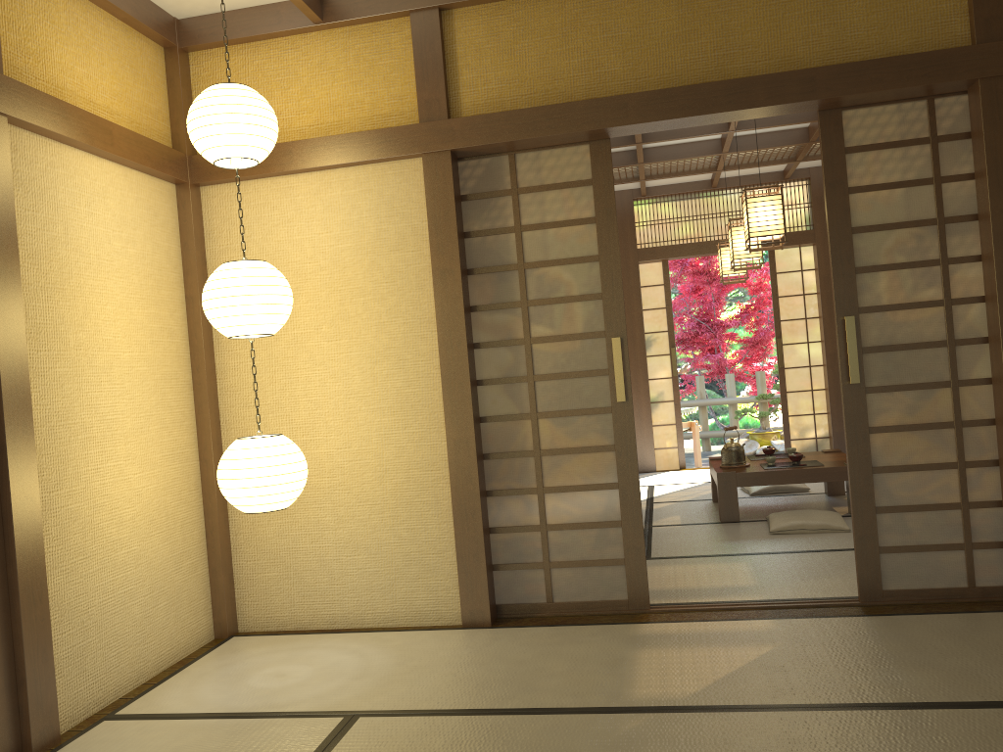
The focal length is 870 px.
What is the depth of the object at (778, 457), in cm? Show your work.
Endpoints: (746, 457), (803, 457)
Actual span ≈ 44.9 cm
Apparent span = 803 - 746 = 57 px
Depth = focal length × actual span / apparent span = 870 × 44.9 / 57 = 685.3 cm
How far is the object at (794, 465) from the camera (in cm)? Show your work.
Endpoints: (760, 465), (823, 464)
Actual span ≈ 44.6 cm
Apparent span = √((823 - 760)² + (465 - 464)²) = 63 px
Depth = focal length × actual span / apparent span = 870 × 44.6 / 63 = 615.9 cm
